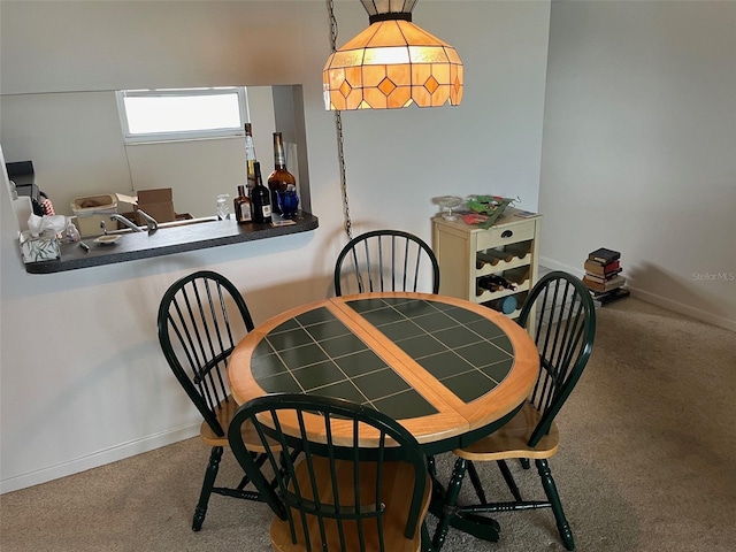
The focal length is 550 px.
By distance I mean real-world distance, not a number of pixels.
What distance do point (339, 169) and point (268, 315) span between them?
0.78 m

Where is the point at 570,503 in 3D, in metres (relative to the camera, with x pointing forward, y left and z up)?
(2.08, -0.77, -0.86)

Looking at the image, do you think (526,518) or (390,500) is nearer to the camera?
(390,500)

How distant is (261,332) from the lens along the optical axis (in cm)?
201

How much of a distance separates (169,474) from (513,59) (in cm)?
264

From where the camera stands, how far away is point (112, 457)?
8.10ft

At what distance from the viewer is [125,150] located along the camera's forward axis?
4.24 metres

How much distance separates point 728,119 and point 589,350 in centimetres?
244

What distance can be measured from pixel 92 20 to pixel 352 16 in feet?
3.51

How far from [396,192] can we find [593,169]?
206cm

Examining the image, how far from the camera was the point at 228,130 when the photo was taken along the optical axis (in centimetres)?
414

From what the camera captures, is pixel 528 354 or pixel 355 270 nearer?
pixel 528 354

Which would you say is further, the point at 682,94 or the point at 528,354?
the point at 682,94

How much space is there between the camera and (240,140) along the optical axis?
4.18 metres

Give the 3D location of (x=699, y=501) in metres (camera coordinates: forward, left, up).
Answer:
(2.06, -1.25, -0.85)

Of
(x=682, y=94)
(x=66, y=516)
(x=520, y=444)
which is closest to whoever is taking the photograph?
(x=520, y=444)

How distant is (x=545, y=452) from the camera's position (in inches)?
67.7

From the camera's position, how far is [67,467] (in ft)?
7.84

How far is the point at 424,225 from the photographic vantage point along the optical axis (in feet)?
9.68

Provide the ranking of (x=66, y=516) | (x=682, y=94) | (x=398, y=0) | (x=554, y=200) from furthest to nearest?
1. (x=554, y=200)
2. (x=682, y=94)
3. (x=66, y=516)
4. (x=398, y=0)

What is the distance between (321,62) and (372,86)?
3.78 ft

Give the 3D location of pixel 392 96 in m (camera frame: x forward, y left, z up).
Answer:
(1.43, -0.06, 0.47)

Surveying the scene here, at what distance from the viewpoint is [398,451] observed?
4.59 feet
